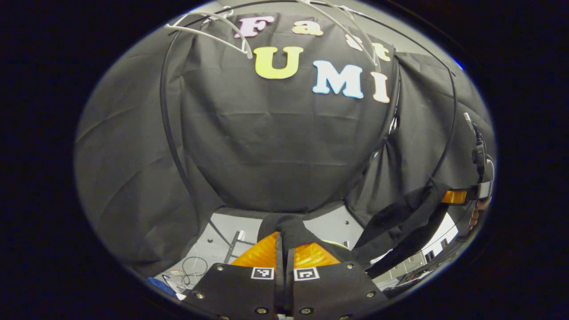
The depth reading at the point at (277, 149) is 0.83 metres.
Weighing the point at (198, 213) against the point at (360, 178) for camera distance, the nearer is the point at (198, 213).
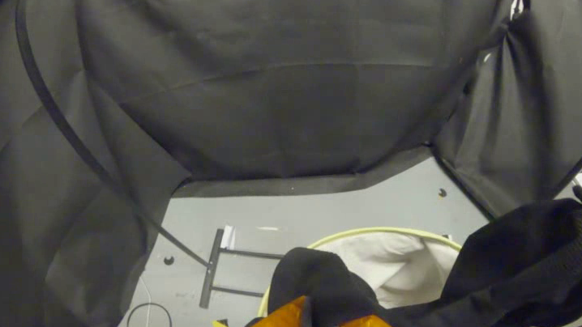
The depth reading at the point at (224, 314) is 0.65 metres.
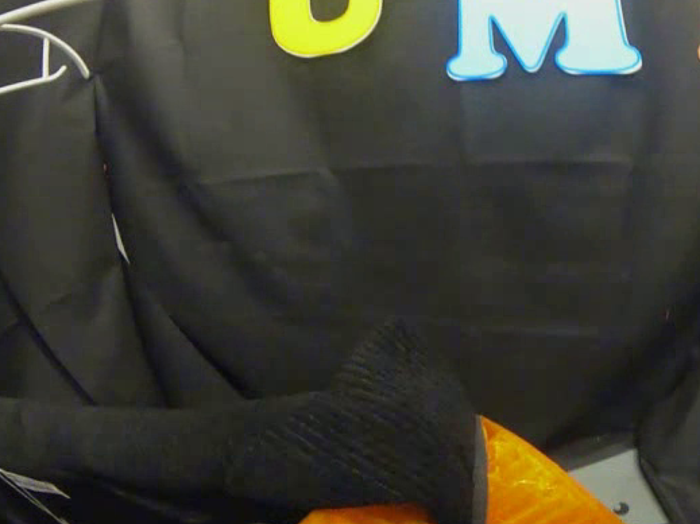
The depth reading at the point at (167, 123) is 0.89 metres.
